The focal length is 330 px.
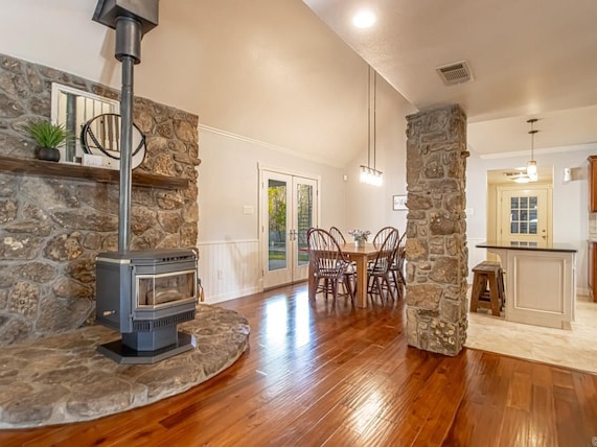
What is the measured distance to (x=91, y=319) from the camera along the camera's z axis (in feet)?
10.3

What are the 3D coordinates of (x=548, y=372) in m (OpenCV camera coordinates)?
(1.92, 1.15, 2.43)

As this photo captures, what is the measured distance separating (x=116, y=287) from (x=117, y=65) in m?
2.16

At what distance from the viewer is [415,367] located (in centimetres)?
255

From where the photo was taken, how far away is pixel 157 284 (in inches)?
95.4

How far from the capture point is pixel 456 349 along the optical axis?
9.09 ft

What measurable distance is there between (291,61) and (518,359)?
3.94m

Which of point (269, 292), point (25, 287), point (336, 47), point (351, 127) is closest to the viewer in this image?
point (25, 287)

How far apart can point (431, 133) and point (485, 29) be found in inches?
46.8

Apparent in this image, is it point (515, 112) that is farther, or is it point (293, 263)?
point (293, 263)

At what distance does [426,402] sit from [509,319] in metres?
2.33

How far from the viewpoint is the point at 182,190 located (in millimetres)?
3871

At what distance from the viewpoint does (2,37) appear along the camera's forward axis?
8.53 ft

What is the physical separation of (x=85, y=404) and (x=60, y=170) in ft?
6.12

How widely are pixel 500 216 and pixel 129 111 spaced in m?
7.81

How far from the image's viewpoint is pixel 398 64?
86.5 inches

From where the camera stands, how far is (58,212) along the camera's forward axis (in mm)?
2926

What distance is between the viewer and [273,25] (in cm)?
345

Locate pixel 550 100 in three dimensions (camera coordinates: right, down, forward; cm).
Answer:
(212, -103, 265)

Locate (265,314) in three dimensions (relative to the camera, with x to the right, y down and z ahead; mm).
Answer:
(-401, 1112, 3975)

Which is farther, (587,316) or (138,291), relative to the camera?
(587,316)

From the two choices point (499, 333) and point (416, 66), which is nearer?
point (416, 66)

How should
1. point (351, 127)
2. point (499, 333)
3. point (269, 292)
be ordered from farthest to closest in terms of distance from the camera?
point (351, 127)
point (269, 292)
point (499, 333)
